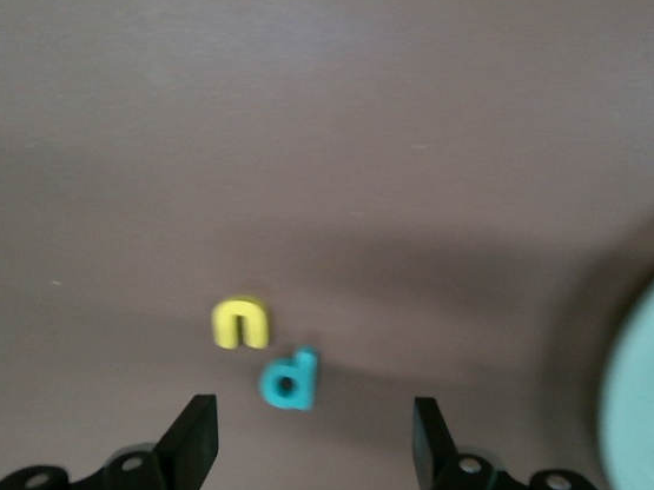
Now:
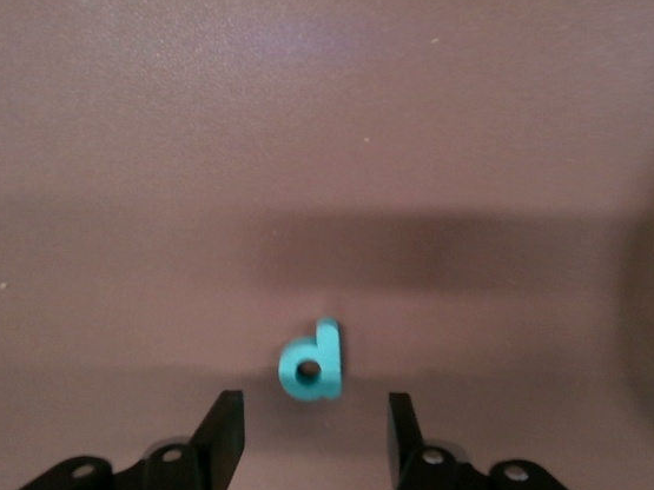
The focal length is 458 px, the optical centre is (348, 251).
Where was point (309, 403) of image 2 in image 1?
[285, 410]
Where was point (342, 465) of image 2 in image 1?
[303, 464]
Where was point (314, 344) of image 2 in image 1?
[292, 365]
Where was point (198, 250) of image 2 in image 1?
[212, 278]
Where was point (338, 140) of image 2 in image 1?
[335, 209]
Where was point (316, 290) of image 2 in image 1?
[301, 322]
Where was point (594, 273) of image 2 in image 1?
[525, 340]
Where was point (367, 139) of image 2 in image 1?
[357, 212]
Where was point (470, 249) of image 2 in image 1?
[428, 307]
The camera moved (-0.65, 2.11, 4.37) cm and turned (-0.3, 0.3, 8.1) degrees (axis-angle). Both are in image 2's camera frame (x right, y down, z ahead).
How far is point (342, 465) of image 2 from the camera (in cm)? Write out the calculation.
Match in image 1: (303, 464)
Lens distortion: small
Without the rotation = (303, 464) rotated by (0.3, -0.3, -8.1) degrees = (331, 466)
Disparity in x = 331 - 342 = -11 px
Pixels from centre = 331 - 348 = -17 px
Depth = (focal length × move right - pixels from centre × move ahead) / disparity = (458 × (-0.65) - (-17) × 4.37) / (-11) = (-297.7 - (-74.29)) / (-11) = -223.41 / (-11) = 20.3 cm
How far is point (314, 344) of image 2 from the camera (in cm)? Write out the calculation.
Match in image 1: (292, 365)
Lens distortion: small
Without the rotation = (292, 365) rotated by (0.3, -0.3, -8.1) degrees = (306, 369)
Disparity in y = 369 - 344 = 25 px
Pixels from centre = 369 - 251 = 118 px
Depth = (focal length × move down - pixels from centre × move ahead) / disparity = (458 × 2.11 - 118 × 4.37) / 25 = (966.38 - 515.66) / 25 = 450.72 / 25 = 18.0 cm
